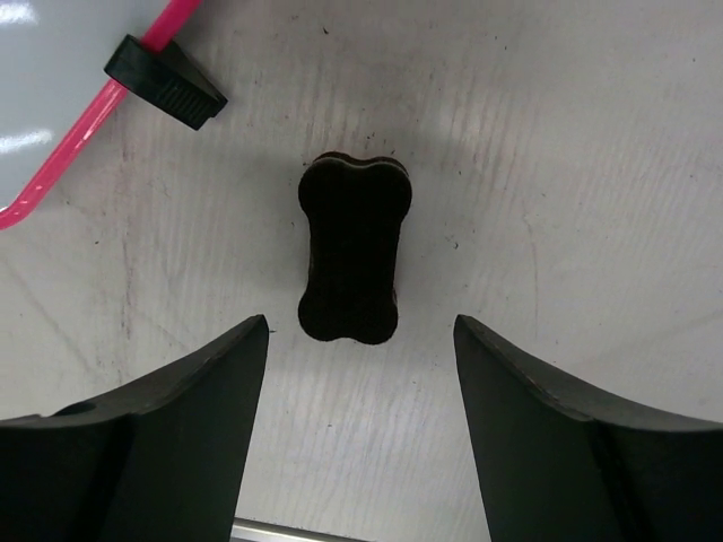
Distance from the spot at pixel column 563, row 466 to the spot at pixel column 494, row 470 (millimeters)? 41 millimeters
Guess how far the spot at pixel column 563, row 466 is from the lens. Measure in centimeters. 7.2 centimeters
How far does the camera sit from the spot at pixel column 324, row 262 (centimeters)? 16.3 centimeters
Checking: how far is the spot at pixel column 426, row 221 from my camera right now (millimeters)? 174 millimeters
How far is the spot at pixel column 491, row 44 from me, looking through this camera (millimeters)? 152 millimeters
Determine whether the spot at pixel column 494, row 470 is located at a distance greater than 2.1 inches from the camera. yes
